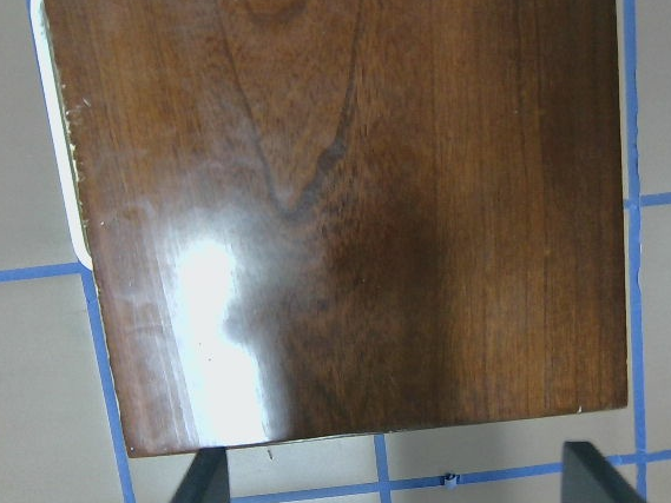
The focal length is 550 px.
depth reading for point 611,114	25.3 cm.
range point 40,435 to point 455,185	46.7 cm.
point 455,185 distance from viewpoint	26.0 cm.
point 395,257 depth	26.6 cm.
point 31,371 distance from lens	50.7 cm.
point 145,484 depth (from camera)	52.1 cm.
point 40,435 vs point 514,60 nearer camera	Point 514,60.
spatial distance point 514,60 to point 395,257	10.6 cm.
